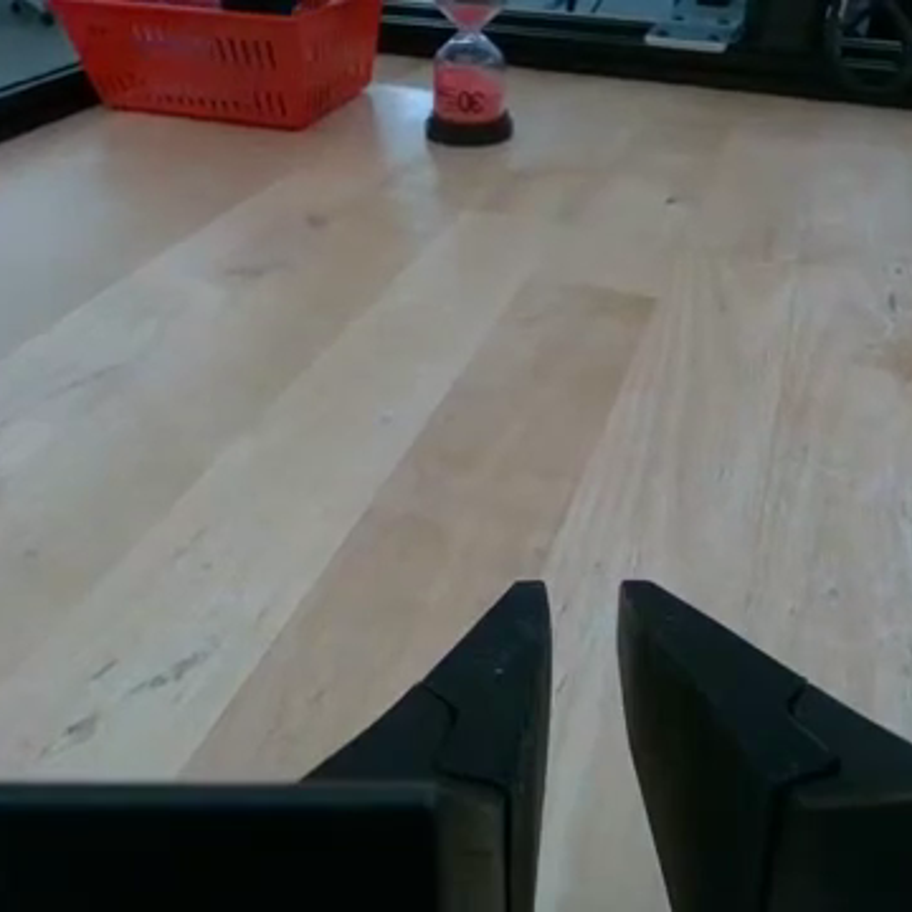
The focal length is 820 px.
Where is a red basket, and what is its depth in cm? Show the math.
Position in the image: (244, 67)
Edge pixels: (82, 64), (373, 64)
Size in pixels = 373 - 82 = 291 px
Physical size: about 15.7 cm
Depth = focal length * physical size / size in pixels = 820 * 15.7 / 291 = 44.2 cm
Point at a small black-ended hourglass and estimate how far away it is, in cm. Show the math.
Position in the image: (469, 122)
Edge pixels: (434, 73), (502, 73)
Size in pixels = 502 - 434 = 68 px
Physical size: about 3.4 cm
Depth = focal length * physical size / size in pixels = 820 * 3.4 / 68 = 41.0 cm
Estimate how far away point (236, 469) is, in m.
0.217
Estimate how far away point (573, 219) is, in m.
0.345
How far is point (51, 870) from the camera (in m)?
0.036
